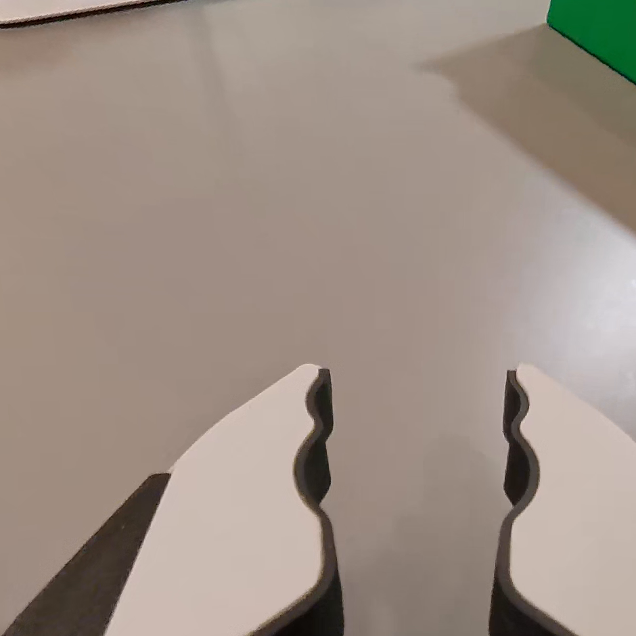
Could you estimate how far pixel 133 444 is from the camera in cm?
20.5

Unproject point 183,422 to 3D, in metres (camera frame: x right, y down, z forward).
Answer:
(-0.048, 0.041, 0.210)

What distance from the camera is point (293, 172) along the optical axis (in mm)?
305

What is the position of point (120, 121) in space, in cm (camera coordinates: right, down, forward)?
(-9.4, -9.4, 32.2)

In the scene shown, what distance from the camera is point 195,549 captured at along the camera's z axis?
0.258ft

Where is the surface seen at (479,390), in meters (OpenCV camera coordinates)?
(0.069, 0.031, 0.222)

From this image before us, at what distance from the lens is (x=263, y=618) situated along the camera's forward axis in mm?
66

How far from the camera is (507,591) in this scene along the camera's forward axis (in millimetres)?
63

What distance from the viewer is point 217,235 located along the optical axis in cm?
27.4

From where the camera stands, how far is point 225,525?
0.082 metres

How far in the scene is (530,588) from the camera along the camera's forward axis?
0.208 feet

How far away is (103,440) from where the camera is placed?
8.10 inches
